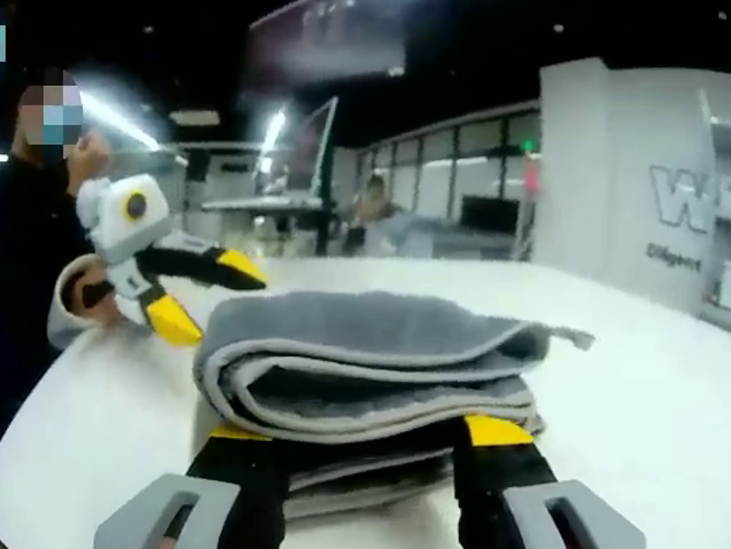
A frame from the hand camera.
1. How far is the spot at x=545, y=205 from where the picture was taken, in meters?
Looking through the camera, the spot at x=545, y=205 is about 2.482 meters away.
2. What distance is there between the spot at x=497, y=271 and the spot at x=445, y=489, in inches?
The vector from the spot at x=497, y=271 to the spot at x=445, y=489 has a length of 30.0 inches.
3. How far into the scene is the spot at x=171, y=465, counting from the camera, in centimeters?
The camera is separated from the spot at x=171, y=465 by 11.1 centimeters.
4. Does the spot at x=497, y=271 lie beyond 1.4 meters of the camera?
No.
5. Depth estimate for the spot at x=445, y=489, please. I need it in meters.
In camera coordinates, the spot at x=445, y=489 has a depth of 0.124 meters.
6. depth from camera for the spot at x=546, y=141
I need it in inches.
The spot at x=546, y=141 is at a depth of 93.4 inches.
